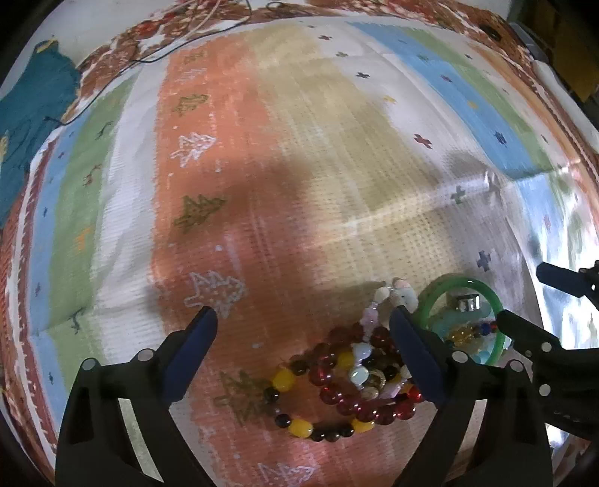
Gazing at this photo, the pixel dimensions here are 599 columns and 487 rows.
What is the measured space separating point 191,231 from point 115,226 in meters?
0.085

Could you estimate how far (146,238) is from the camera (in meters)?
0.145

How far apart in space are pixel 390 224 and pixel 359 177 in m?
0.040

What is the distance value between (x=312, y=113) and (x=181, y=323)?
19.2cm

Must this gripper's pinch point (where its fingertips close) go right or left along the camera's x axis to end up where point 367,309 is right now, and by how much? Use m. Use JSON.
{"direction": "right", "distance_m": 0.036}

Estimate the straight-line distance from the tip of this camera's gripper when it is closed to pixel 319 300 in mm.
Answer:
11

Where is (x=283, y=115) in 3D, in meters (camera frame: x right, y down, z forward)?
(-0.017, -0.114, 0.176)

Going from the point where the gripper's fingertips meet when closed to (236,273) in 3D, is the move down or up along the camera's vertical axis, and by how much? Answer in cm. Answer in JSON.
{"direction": "up", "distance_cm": 1.8}

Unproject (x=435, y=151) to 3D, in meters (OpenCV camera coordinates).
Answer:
(0.111, -0.080, 0.160)

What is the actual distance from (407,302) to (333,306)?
46 mm

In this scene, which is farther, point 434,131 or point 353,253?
point 434,131

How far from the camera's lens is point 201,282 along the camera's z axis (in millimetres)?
136

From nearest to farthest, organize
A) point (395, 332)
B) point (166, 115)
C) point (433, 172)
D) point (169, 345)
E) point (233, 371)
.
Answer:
point (169, 345) → point (395, 332) → point (233, 371) → point (433, 172) → point (166, 115)

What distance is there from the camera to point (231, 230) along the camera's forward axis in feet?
0.466

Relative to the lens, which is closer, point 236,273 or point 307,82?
point 236,273

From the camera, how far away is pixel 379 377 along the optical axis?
115 mm

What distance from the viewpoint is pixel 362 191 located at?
15.1 centimetres

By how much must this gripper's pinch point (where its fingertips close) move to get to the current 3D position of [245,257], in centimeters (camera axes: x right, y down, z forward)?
(-3.6, -2.8, 1.0)

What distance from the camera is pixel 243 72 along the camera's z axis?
0.655ft

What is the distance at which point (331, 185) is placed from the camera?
153 mm

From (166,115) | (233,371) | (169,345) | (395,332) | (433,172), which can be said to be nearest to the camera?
(169,345)

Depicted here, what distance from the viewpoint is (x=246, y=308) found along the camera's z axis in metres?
0.133

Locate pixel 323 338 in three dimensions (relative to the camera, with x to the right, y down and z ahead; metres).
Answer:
(0.012, 0.053, 0.128)

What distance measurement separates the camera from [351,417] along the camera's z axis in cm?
11.1

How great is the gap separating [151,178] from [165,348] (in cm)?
15.6

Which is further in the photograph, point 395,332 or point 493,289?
point 493,289
